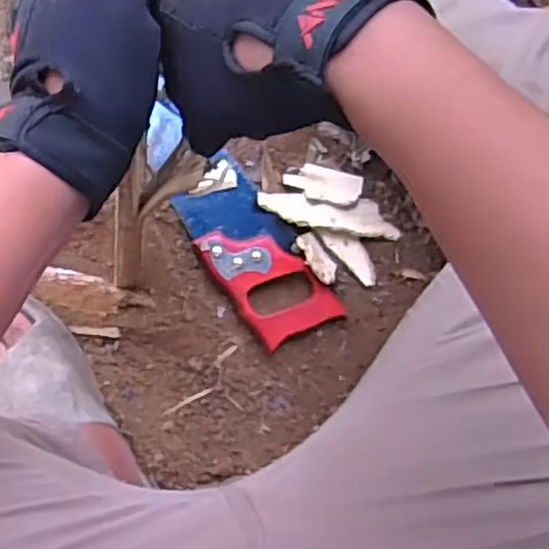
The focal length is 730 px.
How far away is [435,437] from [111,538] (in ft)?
0.65

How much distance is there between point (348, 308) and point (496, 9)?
0.30 metres

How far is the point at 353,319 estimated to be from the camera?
2.430 ft

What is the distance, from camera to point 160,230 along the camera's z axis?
0.71m

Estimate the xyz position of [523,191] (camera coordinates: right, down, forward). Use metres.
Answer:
(0.090, -0.030, 0.275)

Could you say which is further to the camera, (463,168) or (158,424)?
(158,424)

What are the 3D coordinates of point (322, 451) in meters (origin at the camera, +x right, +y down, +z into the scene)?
(0.028, 0.108, 0.455)

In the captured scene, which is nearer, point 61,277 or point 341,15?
point 341,15

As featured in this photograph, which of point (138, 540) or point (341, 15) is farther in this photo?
point (138, 540)

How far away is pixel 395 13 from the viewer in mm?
274

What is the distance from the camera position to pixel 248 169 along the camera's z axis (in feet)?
2.39

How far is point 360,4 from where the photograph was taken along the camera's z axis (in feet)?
0.88

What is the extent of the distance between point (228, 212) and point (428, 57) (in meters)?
0.46

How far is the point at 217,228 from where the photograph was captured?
71.7 centimetres

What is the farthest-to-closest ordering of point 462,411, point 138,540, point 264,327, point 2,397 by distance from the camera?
1. point 264,327
2. point 2,397
3. point 462,411
4. point 138,540

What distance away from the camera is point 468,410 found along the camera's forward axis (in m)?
0.45

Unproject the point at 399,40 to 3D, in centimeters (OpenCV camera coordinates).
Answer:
(4.6, -8.8, 27.3)

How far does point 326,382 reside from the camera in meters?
0.73

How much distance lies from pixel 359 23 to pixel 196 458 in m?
0.50

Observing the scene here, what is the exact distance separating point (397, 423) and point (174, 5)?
0.928 feet

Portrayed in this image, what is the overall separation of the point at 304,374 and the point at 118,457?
204mm

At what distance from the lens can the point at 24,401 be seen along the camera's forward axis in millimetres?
629

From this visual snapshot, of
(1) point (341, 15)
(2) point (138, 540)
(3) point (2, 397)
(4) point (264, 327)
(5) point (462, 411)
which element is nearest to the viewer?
(1) point (341, 15)
